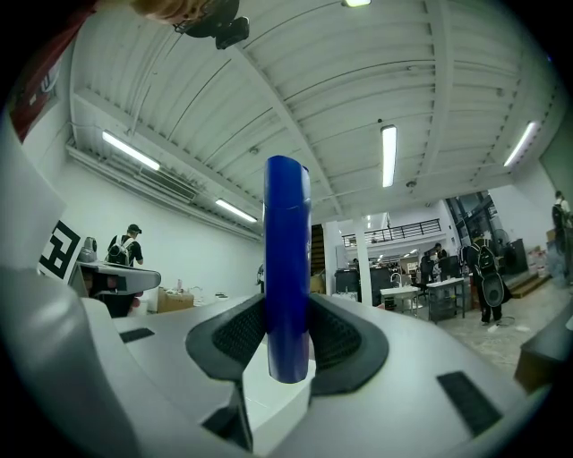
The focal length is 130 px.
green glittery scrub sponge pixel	green glittery scrub sponge not found
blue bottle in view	yes
